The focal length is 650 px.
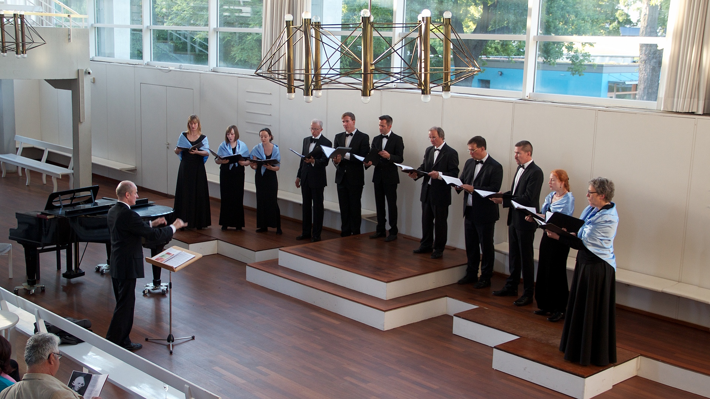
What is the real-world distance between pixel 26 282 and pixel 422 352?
185 inches

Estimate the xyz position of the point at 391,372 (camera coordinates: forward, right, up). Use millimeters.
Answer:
(5734, 323, -1517)

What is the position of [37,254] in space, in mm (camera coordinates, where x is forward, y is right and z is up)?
(7480, -3639, -629)

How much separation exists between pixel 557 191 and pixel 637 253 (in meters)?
1.37

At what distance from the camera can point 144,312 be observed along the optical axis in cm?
700

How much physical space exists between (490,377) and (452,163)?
2847mm

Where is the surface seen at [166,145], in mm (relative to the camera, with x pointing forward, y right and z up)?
(12594, -3625, 1044)

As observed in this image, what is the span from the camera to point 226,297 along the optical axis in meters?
7.52

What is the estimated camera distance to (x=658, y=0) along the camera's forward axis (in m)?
6.93

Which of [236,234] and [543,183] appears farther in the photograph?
[236,234]

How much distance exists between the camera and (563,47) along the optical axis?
7.75 meters

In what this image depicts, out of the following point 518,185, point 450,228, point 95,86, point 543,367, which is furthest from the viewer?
point 95,86

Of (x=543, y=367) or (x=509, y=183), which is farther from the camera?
(x=509, y=183)

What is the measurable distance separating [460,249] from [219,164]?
3.61 metres

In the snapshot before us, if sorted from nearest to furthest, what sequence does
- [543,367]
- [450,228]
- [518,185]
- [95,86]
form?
[543,367] → [518,185] → [450,228] → [95,86]

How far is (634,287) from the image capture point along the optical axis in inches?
271

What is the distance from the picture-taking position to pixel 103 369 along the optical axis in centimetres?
513

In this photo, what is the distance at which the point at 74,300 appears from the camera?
7.24 meters

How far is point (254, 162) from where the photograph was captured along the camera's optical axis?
9.11 meters

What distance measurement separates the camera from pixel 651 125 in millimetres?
6641

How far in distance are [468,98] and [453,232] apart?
1.76 meters

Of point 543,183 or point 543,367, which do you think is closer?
point 543,367

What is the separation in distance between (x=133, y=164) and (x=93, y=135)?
2.01m
